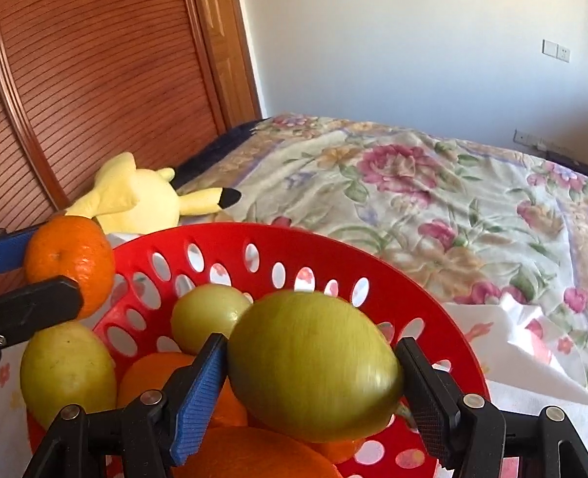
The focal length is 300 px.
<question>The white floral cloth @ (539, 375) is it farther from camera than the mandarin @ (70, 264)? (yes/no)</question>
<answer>yes</answer>
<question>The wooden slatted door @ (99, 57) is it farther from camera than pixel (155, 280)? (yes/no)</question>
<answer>yes</answer>
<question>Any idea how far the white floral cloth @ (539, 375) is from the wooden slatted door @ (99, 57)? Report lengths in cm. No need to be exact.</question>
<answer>My estimate is 110 centimeters.</answer>
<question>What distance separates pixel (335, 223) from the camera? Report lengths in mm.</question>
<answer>Its depth is about 730 millimeters.</answer>
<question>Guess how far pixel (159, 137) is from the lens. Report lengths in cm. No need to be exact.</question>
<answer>I'd estimate 91 centimeters.</answer>
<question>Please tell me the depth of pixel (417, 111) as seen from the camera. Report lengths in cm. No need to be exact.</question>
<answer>The depth is 163 centimeters.</answer>
